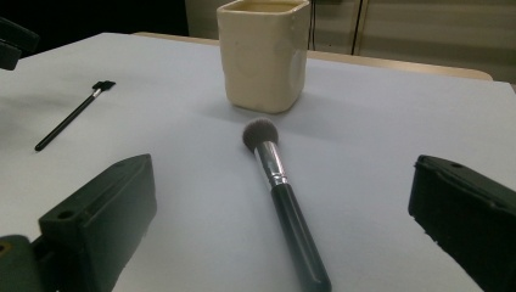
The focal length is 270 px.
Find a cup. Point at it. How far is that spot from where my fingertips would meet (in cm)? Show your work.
Where the fingertips would meet: at (278, 165), depth: about 11.2 cm
Cup: at (264, 26), depth: about 24.3 cm
Forward = object depth - fingertip depth = 24.3 - 11.2 = 13.1 cm
Right of the fingertips: about -0.2 cm
Down from the fingertips: about -11.9 cm
Straight-line distance = sqrt(forward^2 + right^2 + down^2) = sqrt(13.1^2 + (-0.2)^2 + (-11.9)^2) = 17.7 cm
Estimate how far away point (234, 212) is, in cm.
19.9
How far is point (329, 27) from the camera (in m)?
1.406
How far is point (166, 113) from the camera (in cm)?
31.9
